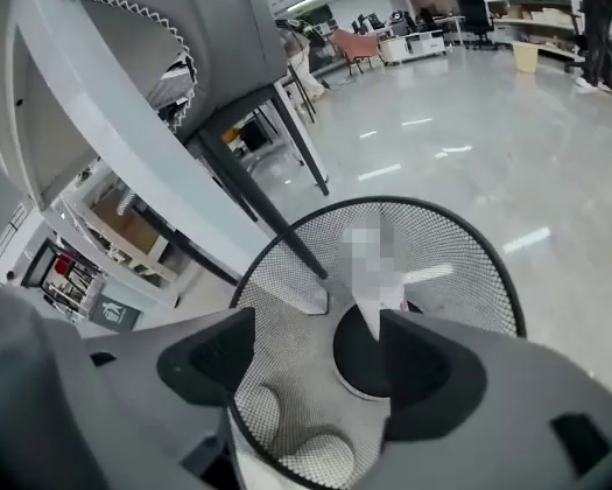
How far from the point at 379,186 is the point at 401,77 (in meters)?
1.847

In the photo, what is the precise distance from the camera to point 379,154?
0.630 meters

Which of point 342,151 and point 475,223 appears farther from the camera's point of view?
point 342,151

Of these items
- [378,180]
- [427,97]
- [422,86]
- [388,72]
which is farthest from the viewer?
[388,72]

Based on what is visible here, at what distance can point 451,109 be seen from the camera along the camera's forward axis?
0.583 m

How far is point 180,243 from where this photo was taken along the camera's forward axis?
17.26 inches

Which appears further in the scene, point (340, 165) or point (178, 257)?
point (178, 257)

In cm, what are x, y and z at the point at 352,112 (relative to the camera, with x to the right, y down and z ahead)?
(33.9, -96.7, 105.1)

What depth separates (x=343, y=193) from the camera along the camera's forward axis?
1.969 ft

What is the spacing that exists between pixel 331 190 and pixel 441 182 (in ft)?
1.243

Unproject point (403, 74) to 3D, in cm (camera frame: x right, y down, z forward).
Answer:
(110.9, -191.8, 127.4)

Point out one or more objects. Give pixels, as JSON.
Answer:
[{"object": "bin", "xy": [491, 260]}, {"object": "bottle", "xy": [384, 303]}]

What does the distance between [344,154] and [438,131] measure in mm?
446

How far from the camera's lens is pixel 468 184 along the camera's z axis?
37.7 centimetres

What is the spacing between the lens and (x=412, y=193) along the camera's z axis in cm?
46.1

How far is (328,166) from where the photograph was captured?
75.0 centimetres

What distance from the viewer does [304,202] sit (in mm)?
673

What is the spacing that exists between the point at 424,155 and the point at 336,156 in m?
0.401
